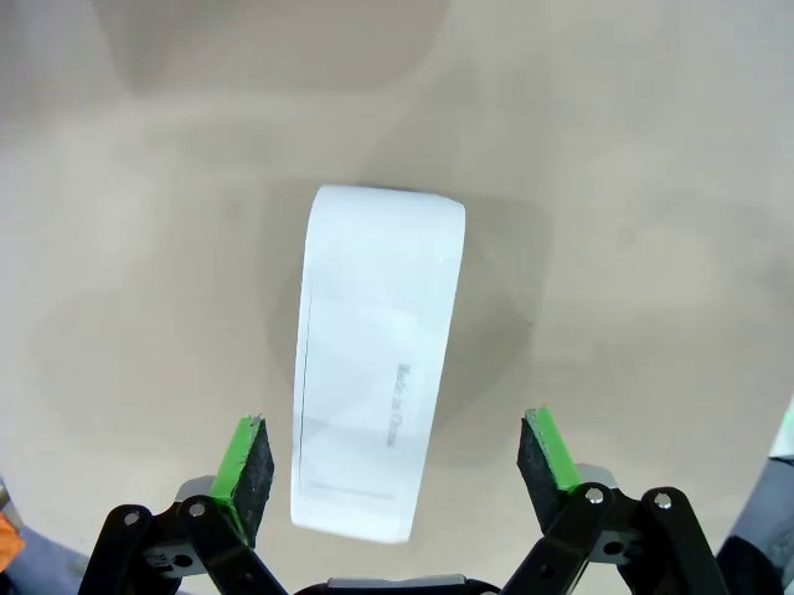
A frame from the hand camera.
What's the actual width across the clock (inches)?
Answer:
1.8 inches
